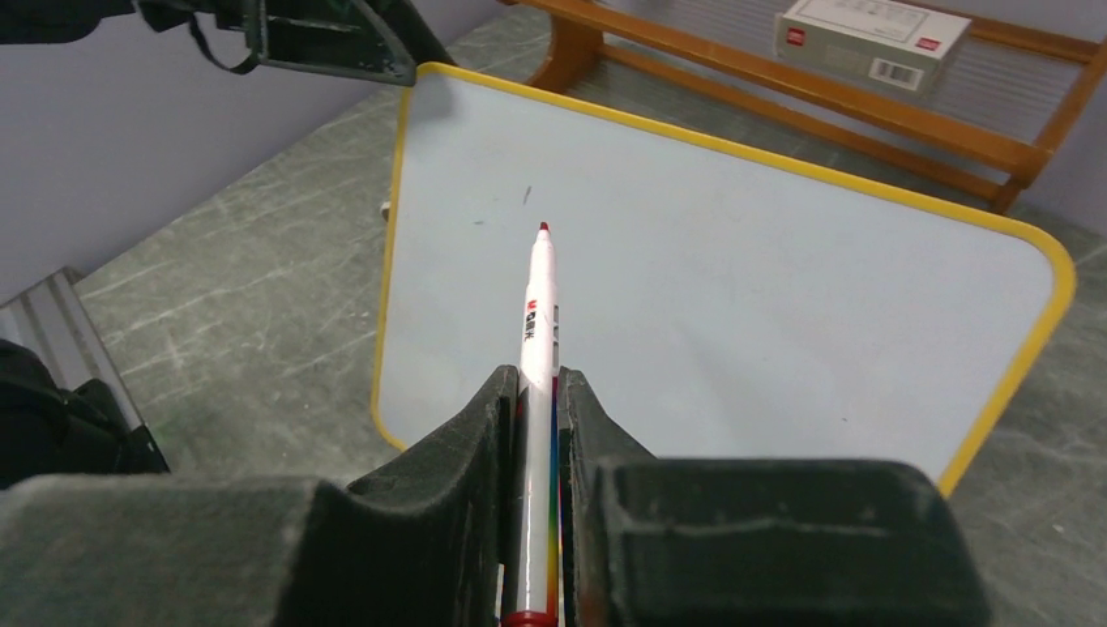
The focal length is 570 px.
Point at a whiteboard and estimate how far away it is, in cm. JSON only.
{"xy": [812, 312], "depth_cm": 25.9}
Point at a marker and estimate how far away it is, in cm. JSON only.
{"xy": [531, 581], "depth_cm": 10.5}
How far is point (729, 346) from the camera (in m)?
0.280
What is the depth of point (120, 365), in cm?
56.2
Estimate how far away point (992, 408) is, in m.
0.237
